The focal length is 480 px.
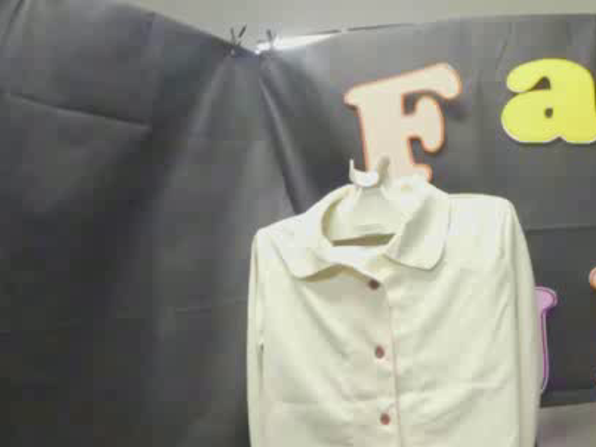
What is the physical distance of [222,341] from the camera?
92.5cm

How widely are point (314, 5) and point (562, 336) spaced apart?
6.834 feet

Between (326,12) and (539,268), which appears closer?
(539,268)

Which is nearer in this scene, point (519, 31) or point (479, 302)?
point (479, 302)

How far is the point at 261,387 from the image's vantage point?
73.4 cm

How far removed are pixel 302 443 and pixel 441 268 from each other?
1.231 ft

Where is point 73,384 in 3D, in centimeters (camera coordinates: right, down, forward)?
(-39.4, 27.5, 70.2)

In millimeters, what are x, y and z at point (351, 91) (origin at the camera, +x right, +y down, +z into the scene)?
(114, -374, 1158)

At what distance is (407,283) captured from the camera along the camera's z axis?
65.0 centimetres

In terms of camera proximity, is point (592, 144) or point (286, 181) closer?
point (592, 144)

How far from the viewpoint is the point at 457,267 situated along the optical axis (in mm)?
630

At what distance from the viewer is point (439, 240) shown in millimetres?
651

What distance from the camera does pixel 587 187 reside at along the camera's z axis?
0.905m

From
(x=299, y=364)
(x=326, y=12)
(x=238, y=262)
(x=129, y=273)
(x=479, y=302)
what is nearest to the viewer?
(x=479, y=302)

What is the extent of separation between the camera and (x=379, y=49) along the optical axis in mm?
1173

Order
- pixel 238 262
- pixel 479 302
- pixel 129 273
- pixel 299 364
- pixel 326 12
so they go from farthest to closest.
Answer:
pixel 326 12 > pixel 238 262 > pixel 129 273 > pixel 299 364 > pixel 479 302

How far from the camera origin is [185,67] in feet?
3.490

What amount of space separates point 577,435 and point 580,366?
1.053 ft

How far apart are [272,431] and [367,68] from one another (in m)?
0.959

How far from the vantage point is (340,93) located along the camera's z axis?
1.169 meters

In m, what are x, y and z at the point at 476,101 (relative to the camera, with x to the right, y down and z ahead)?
(0.395, -0.334, 1.039)

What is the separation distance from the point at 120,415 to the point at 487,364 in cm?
60.9

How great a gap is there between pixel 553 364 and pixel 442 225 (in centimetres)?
49.6
